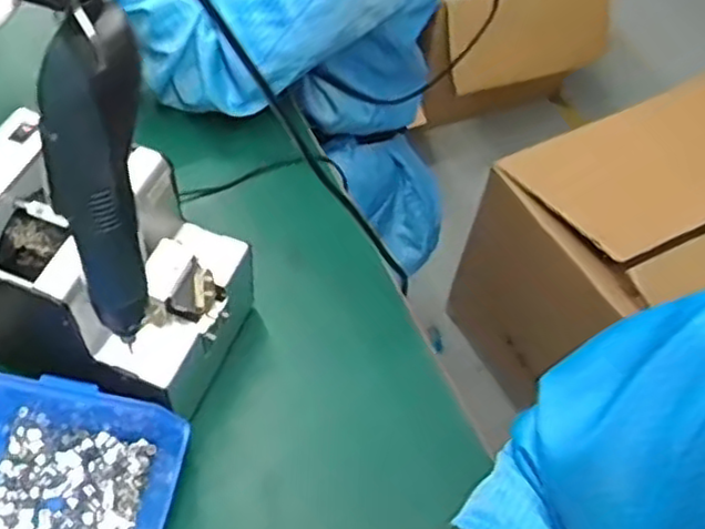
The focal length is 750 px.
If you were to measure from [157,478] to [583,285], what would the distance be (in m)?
0.84

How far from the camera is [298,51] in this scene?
2.213 feet

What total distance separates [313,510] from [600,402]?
8.71 inches

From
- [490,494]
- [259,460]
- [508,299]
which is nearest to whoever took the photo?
[490,494]

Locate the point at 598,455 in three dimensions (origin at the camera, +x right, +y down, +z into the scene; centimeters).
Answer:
(12.0, 9.4, 38.3)

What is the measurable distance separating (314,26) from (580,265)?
0.68 m

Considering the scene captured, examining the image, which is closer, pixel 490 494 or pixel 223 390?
pixel 490 494

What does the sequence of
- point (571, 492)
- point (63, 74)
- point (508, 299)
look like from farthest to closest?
point (508, 299) → point (571, 492) → point (63, 74)

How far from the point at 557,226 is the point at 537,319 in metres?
0.19

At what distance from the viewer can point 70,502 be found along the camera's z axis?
48.8 centimetres

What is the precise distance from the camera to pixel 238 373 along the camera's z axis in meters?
0.57

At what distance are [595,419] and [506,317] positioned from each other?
1033 mm

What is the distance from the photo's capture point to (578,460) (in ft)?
1.29

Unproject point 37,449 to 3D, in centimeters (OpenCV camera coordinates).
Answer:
(-21.8, 12.8, 50.5)

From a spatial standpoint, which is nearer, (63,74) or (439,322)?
(63,74)

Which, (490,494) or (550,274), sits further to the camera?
(550,274)

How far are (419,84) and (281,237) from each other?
350mm

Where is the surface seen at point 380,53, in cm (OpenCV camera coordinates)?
(3.1, -23.3, 82.8)

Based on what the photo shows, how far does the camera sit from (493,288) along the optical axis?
4.619 ft

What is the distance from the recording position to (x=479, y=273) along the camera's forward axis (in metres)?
1.43

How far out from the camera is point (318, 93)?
0.85 metres

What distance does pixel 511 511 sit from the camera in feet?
1.46

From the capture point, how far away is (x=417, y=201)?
3.591 feet
